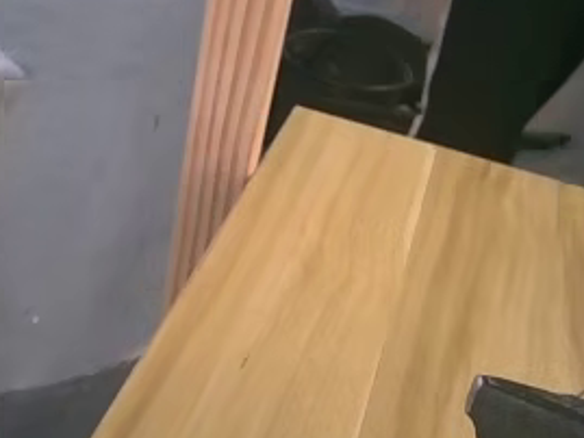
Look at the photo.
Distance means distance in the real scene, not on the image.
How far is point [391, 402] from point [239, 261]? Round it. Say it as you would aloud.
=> Eleven centimetres.
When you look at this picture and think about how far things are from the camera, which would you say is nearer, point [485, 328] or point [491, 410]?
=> Point [491, 410].
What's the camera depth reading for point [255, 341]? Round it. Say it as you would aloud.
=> Forty centimetres.
